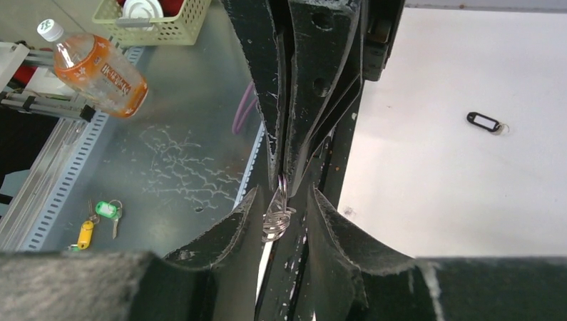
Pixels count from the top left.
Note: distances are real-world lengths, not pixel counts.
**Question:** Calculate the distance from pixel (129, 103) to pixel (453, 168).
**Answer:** 23.1in

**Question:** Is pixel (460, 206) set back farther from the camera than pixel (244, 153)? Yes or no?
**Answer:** no

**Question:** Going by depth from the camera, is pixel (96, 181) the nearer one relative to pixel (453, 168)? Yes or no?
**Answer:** no

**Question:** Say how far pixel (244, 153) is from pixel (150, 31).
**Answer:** 13.7in

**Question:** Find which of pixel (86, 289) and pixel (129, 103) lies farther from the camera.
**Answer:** pixel (129, 103)

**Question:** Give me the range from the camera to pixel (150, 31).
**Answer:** 25.2in

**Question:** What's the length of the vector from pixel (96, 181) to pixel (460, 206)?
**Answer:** 24.7in

